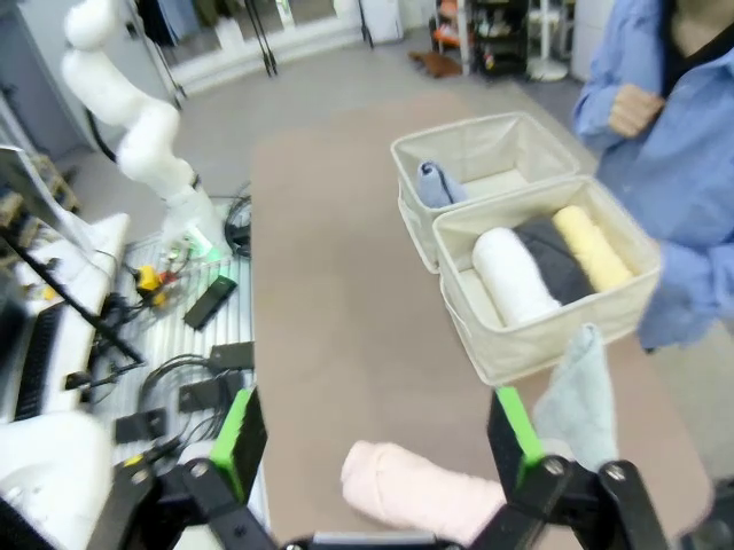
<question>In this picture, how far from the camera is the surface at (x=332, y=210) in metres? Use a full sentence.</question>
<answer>The range from the camera to the surface at (x=332, y=210) is 0.863 metres.</answer>
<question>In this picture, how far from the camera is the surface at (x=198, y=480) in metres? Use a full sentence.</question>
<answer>The range from the camera to the surface at (x=198, y=480) is 0.089 metres.</answer>
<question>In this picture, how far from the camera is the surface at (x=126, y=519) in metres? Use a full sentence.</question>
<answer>The range from the camera to the surface at (x=126, y=519) is 0.072 metres.</answer>
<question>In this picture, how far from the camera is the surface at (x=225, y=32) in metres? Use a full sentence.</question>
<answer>The range from the camera to the surface at (x=225, y=32) is 3.472 metres.</answer>
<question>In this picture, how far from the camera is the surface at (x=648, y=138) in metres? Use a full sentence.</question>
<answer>The range from the camera to the surface at (x=648, y=138) is 0.532 metres.</answer>
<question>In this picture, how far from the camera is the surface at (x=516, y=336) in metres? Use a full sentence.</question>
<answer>The range from the camera to the surface at (x=516, y=336) is 0.472 metres.</answer>
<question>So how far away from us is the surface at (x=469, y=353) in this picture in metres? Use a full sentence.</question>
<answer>The z-distance from the camera to the surface at (x=469, y=353) is 0.591 metres.</answer>
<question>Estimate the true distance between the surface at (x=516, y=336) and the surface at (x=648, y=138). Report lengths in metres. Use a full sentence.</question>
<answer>The direct distance between the surface at (x=516, y=336) and the surface at (x=648, y=138) works out to 0.407 metres.</answer>
